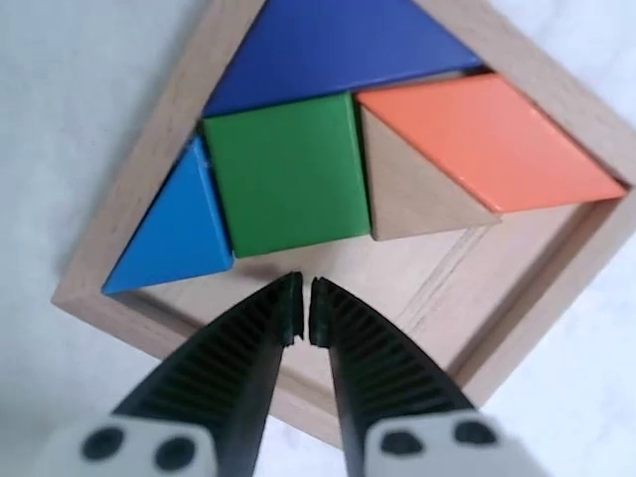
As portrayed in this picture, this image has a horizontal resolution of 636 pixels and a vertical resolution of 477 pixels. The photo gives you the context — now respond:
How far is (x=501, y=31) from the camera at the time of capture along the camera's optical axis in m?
0.108

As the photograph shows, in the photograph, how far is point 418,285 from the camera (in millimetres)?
133

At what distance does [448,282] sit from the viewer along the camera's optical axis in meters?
0.133

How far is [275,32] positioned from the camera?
4.15 inches

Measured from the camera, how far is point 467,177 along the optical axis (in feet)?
0.384

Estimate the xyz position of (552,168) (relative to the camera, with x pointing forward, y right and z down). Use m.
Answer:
(0.117, 0.059, -0.018)

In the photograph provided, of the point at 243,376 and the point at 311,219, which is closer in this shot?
the point at 243,376

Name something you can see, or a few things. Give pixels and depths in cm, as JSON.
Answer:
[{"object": "orange parallelogram", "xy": [487, 139], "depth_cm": 11.5}, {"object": "light blue small triangle", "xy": [174, 234], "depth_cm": 11.7}, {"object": "dark blue large triangle", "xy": [338, 51], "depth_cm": 10.8}, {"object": "wood-coloured triangle", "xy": [412, 194], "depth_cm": 11.7}, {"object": "green square", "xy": [289, 174], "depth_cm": 11.4}, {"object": "square wooden tray", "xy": [150, 130], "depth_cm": 11.1}]

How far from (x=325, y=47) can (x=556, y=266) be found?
8.8 centimetres

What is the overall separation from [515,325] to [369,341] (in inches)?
2.20

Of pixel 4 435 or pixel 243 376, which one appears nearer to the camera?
pixel 243 376

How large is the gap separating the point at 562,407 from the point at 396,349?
8.8 centimetres

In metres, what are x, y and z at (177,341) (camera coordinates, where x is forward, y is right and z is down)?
(0.129, -0.043, 0.029)

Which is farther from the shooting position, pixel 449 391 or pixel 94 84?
pixel 94 84

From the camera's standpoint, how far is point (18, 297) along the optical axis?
0.412 ft

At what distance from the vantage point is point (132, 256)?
118 mm

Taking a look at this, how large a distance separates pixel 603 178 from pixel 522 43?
0.042 m

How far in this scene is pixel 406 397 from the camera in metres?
0.086
